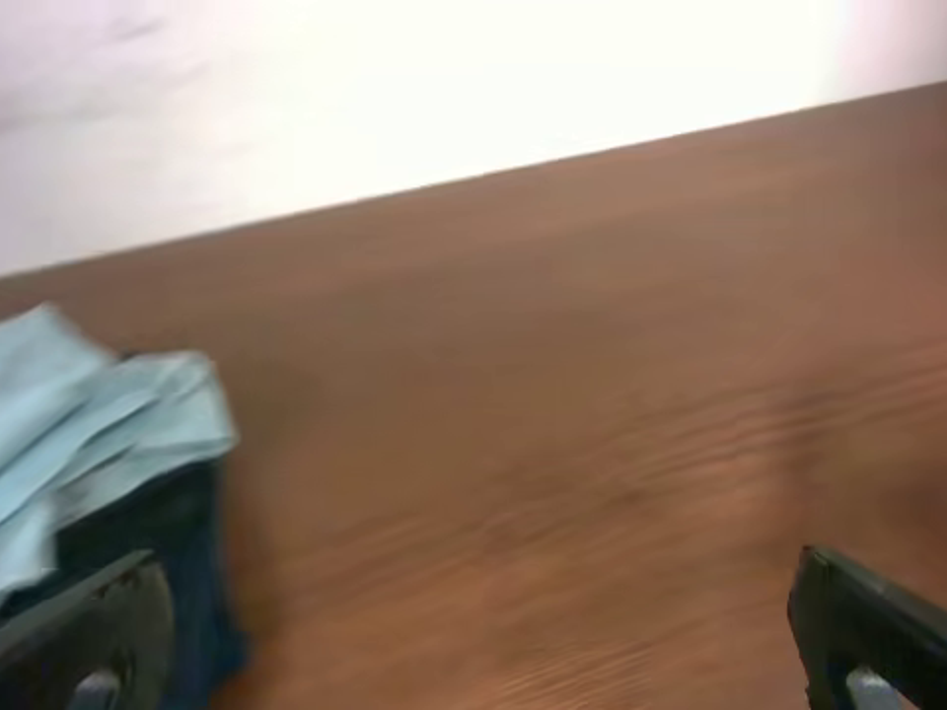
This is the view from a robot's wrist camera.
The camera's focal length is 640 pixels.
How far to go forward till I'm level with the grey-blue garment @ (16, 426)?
12.4 cm
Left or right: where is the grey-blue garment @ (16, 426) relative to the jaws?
left
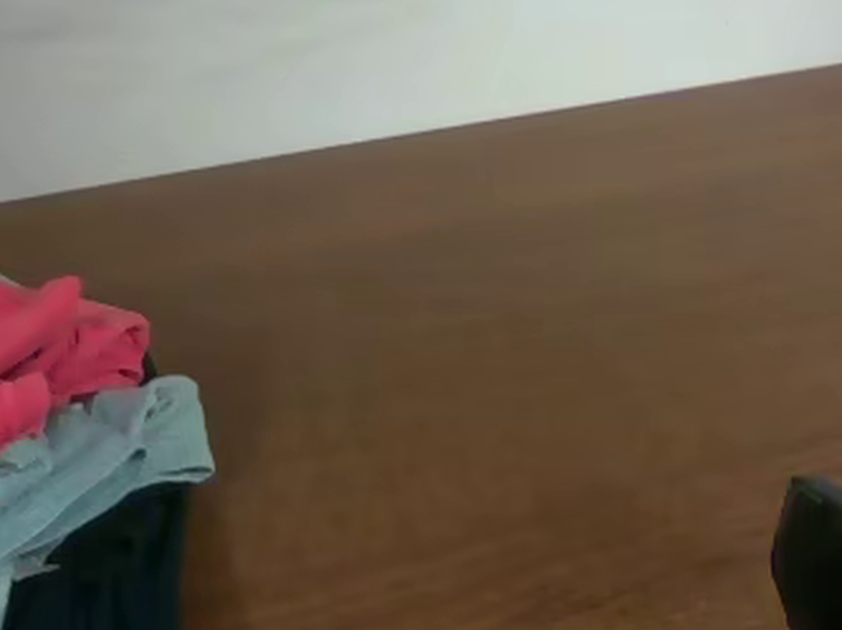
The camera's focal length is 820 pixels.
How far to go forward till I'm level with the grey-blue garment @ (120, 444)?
15.7 cm
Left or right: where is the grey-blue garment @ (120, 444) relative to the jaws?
left
